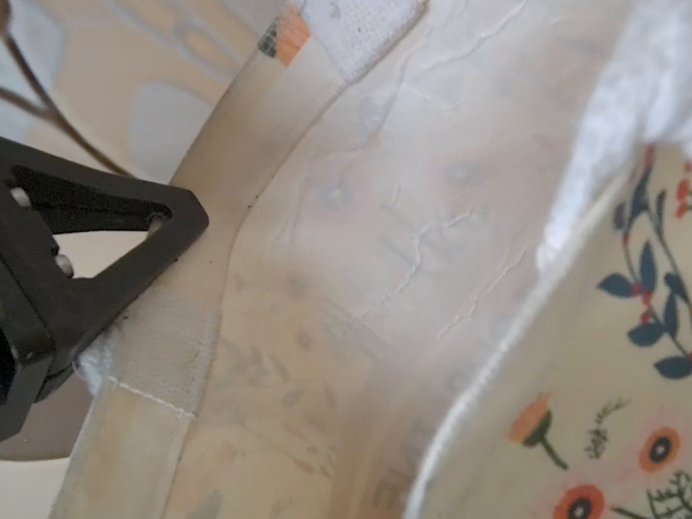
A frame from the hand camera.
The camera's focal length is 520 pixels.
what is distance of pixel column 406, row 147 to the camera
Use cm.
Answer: 20.7 cm
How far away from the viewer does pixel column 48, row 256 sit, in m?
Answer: 0.149 m
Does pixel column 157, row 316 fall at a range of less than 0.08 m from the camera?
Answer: No
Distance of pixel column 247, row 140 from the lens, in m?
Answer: 0.221 m
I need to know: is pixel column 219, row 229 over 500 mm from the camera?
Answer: No
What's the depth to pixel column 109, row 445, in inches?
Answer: 6.8 in
